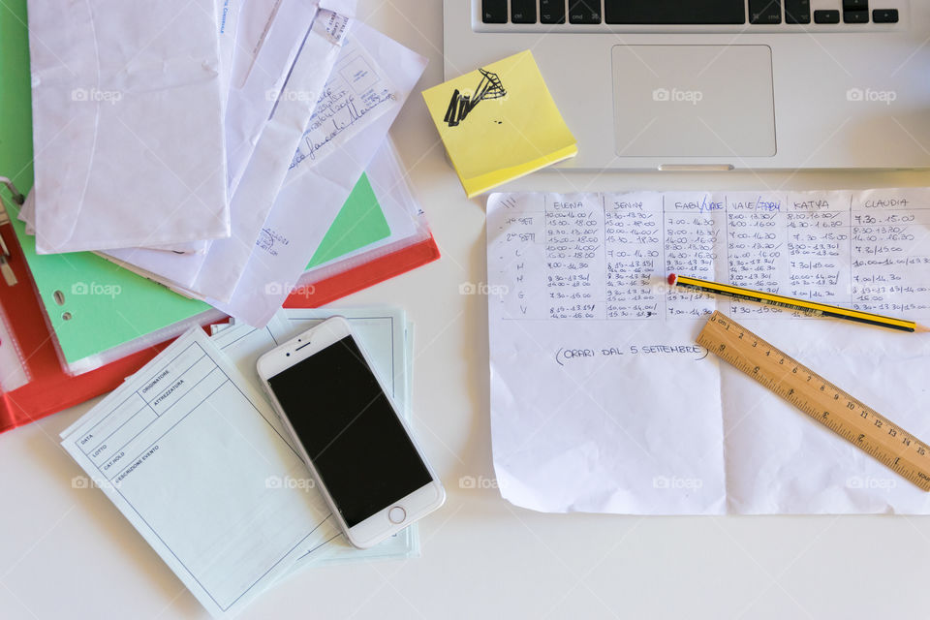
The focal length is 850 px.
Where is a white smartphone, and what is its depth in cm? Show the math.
Position in the image: (350, 433)
Edges: (295, 338), (402, 528)
Apparent size = sqrt((402 - 295)^2 + (528 - 338)^2) = 218 px
Real size ≈ 13.5 cm
Depth = focal length * real size / apparent size = 850 * 13.5 / 218 = 52.6 cm
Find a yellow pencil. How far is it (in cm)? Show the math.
Position in the image: (794, 304)
Edges: (668, 279), (928, 329)
Apparent size = sqrt((928 - 668)^2 + (329 - 279)^2) = 265 px
Real size ≈ 16.9 cm
Depth = focal length * real size / apparent size = 850 * 16.9 / 265 = 54.2 cm
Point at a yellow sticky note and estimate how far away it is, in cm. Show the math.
Position in the image: (499, 122)
Edges: (427, 107), (574, 139)
Apparent size = sqrt((574 - 427)^2 + (139 - 107)^2) = 150 px
Real size ≈ 9.4 cm
Depth = focal length * real size / apparent size = 850 * 9.4 / 150 = 53.3 cm
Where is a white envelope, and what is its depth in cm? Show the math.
Position in the image: (318, 194)
Edges: (242, 319), (405, 48)
Apparent size = sqrt((405 - 242)^2 + (319 - 48)^2) = 316 px
Real size ≈ 19.8 cm
Depth = focal length * real size / apparent size = 850 * 19.8 / 316 = 53.3 cm
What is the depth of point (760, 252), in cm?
54.8
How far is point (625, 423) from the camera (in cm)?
53.4
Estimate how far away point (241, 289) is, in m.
0.53
